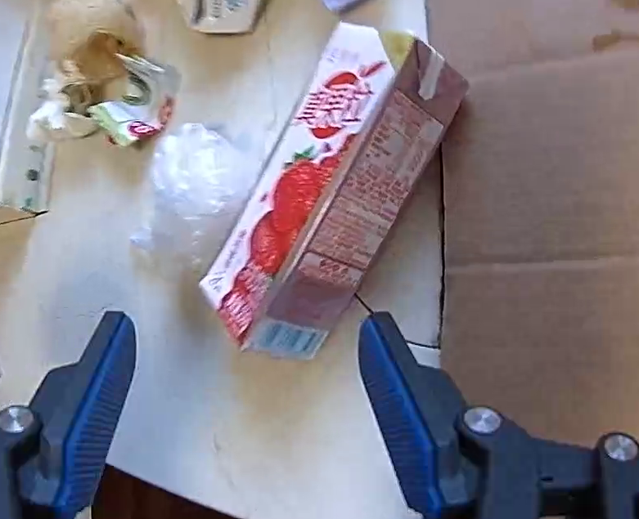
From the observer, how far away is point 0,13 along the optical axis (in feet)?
1.119

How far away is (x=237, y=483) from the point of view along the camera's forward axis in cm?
24.4

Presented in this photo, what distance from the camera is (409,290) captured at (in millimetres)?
209

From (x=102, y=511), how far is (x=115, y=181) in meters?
0.296

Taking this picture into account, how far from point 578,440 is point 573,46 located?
0.150 metres

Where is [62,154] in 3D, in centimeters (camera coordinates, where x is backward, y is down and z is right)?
(-36.9, -8.4, -21.3)

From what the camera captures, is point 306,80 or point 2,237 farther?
point 2,237

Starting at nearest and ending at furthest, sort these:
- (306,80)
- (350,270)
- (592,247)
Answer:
(592,247) < (350,270) < (306,80)

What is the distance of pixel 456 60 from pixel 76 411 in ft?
0.626

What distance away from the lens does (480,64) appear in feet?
0.625

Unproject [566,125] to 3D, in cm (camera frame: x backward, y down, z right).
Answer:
(-17.1, -4.7, 9.7)

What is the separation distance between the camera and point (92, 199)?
0.337 m

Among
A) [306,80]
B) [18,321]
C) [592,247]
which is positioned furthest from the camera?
[18,321]

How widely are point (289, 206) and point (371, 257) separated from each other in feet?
0.129

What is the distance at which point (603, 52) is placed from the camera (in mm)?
162

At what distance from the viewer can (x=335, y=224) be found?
18.2 cm

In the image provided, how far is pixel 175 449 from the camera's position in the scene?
269 mm

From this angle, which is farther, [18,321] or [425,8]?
[18,321]

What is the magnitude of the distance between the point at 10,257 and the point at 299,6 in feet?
1.148

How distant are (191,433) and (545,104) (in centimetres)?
24.1

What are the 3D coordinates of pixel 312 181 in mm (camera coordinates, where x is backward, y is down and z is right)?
(-185, -29, -2)

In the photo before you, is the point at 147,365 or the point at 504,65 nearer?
the point at 504,65

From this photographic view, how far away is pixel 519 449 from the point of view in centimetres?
7.8
